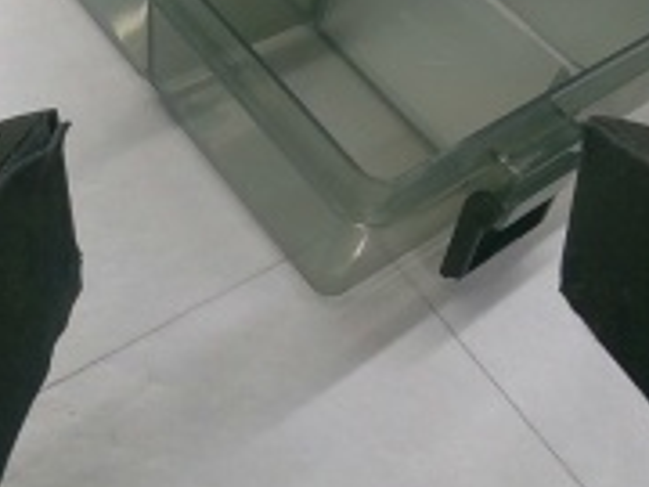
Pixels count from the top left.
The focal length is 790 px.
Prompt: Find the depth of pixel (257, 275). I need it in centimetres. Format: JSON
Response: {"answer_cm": 15.6}

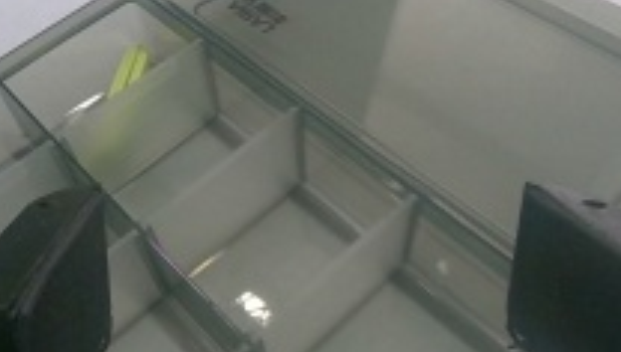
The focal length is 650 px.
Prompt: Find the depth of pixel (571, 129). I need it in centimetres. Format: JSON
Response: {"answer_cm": 25.0}

